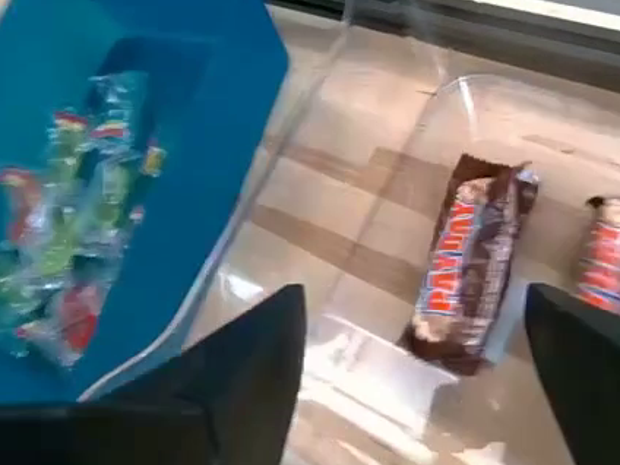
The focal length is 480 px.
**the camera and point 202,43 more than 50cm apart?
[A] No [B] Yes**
[A] No

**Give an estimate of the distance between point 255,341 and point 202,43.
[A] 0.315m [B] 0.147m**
[A] 0.315m

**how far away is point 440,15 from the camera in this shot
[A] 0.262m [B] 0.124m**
[A] 0.262m

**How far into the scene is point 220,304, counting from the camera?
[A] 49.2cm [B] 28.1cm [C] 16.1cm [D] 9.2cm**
[B] 28.1cm

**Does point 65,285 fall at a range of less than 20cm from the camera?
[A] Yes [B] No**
[B] No

